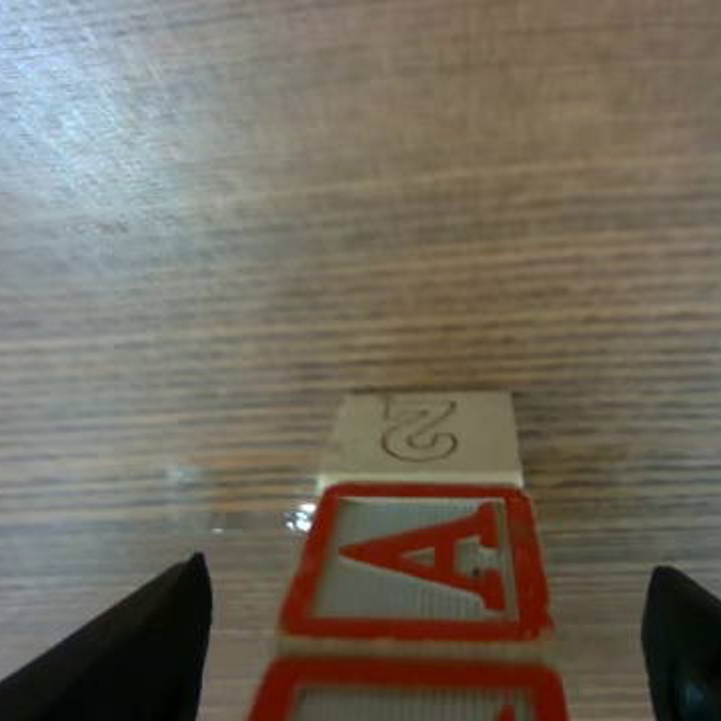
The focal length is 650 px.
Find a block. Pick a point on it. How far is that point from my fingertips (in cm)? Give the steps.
Where the fingertips would meet: pixel (427, 597), depth ~ 9.5 cm
Block: pixel (409, 437), depth ~ 10.7 cm
Forward = object depth - fingertip depth = 10.7 - 9.5 = 1.2 cm
Right of the fingertips ~ -0.3 cm
Down from the fingertips ~ -2.2 cm
Total distance = sqrt(forward**2 + right**2 + down**2) = sqrt(1.2**2 + (-0.3)**2 + (-2.2)**2) = 2.5 cm
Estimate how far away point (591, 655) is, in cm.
14.2
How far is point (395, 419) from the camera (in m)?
0.112
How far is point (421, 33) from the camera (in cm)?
10.0
